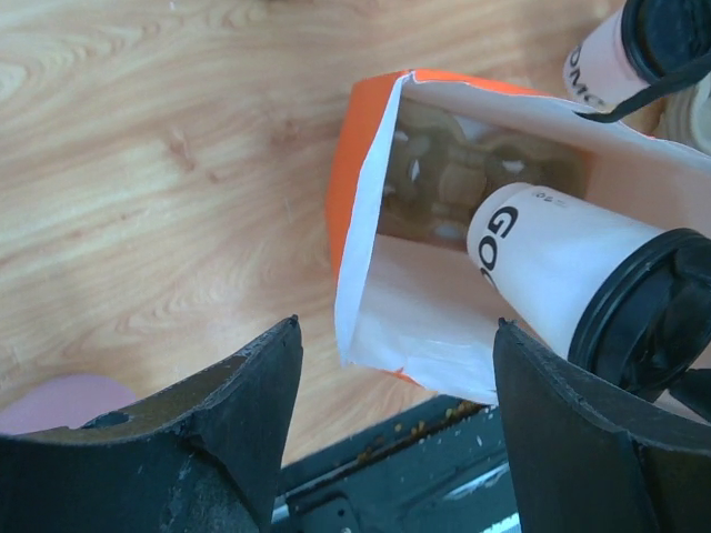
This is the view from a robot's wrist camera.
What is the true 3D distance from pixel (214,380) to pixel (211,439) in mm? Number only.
20
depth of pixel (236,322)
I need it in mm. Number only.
423
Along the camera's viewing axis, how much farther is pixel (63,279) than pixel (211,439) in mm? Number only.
324
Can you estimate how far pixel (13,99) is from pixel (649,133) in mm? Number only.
571
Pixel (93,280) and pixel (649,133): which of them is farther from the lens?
pixel (649,133)
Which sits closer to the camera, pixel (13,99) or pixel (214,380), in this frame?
pixel (214,380)
